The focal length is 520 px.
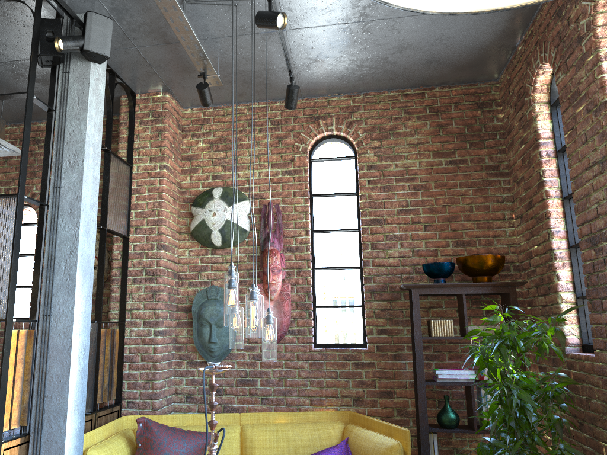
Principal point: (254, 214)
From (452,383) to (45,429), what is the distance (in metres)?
2.56

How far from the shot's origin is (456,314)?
12.9 feet

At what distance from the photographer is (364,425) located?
12.1 feet

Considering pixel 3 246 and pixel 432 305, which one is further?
pixel 432 305

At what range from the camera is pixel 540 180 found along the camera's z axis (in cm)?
340

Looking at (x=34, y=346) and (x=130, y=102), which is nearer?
(x=34, y=346)

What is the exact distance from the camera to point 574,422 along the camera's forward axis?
302 cm

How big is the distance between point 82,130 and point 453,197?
9.17ft

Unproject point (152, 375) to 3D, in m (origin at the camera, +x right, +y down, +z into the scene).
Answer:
(-0.76, 1.20, 3.90)

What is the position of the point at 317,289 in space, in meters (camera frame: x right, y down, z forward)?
(0.52, 0.62, 4.28)

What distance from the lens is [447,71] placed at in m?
4.09

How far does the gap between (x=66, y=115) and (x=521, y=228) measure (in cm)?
324

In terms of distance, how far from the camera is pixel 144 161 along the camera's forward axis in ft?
14.0

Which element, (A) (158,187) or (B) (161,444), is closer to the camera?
(B) (161,444)

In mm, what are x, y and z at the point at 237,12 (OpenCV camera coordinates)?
(-104, -1273, 3301)

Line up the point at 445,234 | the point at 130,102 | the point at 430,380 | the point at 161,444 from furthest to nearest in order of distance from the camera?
the point at 130,102
the point at 445,234
the point at 430,380
the point at 161,444

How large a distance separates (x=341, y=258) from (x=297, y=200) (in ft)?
1.95

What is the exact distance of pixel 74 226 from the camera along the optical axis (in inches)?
118

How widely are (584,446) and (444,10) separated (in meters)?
3.07

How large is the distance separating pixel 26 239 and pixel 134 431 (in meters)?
2.18

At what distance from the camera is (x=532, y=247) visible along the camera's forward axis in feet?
11.8

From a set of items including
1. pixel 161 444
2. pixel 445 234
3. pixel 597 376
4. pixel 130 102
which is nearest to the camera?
pixel 597 376

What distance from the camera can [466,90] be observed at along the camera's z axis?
4257 mm
